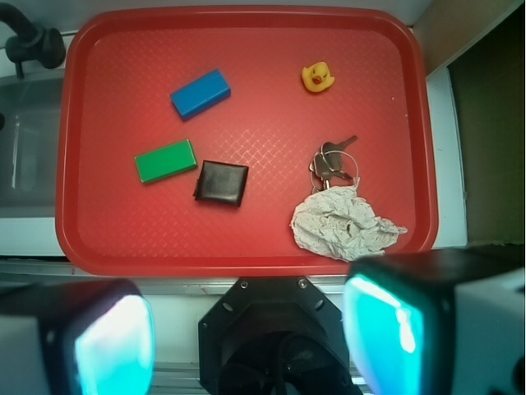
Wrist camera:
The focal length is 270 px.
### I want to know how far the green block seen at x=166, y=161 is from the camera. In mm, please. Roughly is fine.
about 281 millimetres

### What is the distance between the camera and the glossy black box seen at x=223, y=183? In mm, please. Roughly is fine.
about 272 millimetres

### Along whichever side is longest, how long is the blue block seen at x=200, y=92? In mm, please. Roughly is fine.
about 61 millimetres

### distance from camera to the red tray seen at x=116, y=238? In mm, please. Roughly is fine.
about 285 millimetres

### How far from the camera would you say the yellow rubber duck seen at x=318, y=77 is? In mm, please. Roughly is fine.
about 283 millimetres

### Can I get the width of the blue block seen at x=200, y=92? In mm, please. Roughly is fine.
about 32 millimetres

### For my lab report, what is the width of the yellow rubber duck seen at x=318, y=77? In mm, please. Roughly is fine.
about 30 millimetres

